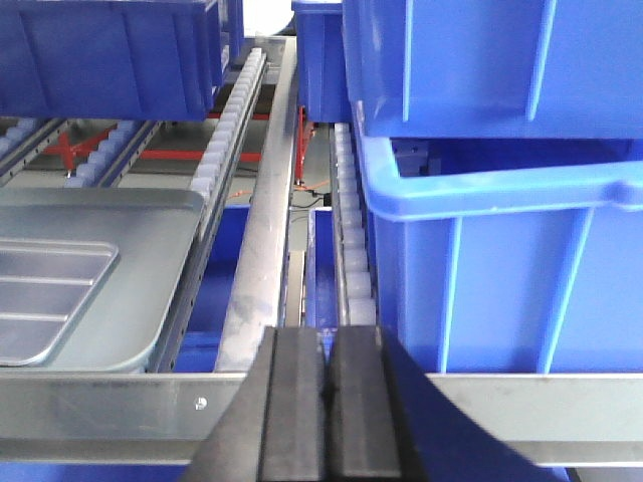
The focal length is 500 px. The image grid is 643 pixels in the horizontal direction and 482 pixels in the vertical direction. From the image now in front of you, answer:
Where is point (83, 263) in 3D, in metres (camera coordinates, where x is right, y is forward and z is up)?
(-0.209, 0.442, -0.035)

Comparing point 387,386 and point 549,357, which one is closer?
point 387,386

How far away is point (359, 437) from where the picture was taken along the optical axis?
0.081 metres

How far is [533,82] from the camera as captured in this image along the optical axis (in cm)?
27.4

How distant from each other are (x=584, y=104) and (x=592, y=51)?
3.0 centimetres

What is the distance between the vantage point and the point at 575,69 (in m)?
0.271

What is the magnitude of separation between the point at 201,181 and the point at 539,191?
0.425m

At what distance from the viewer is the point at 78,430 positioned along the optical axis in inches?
12.80

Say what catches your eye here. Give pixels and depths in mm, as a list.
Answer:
- silver tray (45, 302): 397 mm
- crossbar (122, 407): 320 mm
- grey tray (152, 242): 473 mm

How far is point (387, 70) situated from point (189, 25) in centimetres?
47.4

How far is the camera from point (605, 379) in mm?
328

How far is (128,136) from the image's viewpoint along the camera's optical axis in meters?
0.742

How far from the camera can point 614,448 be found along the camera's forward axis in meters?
0.346

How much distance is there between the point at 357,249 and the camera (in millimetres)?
489

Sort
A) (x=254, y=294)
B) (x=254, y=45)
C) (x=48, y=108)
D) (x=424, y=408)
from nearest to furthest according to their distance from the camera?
1. (x=424, y=408)
2. (x=254, y=294)
3. (x=48, y=108)
4. (x=254, y=45)

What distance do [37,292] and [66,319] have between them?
0.054m

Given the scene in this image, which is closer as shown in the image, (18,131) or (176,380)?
(176,380)

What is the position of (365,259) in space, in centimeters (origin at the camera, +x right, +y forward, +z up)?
(4.2, 47.2, -3.4)
